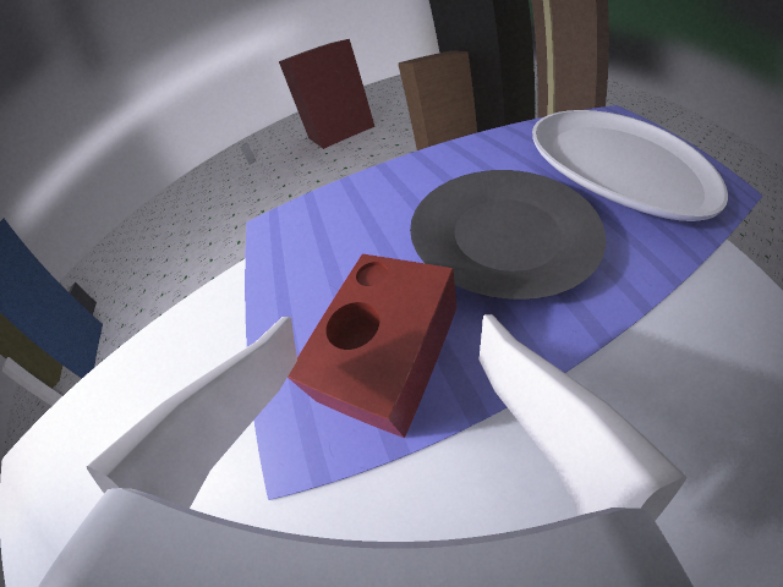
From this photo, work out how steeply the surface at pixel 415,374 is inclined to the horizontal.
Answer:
89 degrees.
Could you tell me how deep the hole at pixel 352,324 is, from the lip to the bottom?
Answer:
2.2 cm.
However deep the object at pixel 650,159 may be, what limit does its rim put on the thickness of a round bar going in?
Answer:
24.7 cm.
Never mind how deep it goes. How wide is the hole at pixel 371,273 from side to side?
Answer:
2.0 cm.
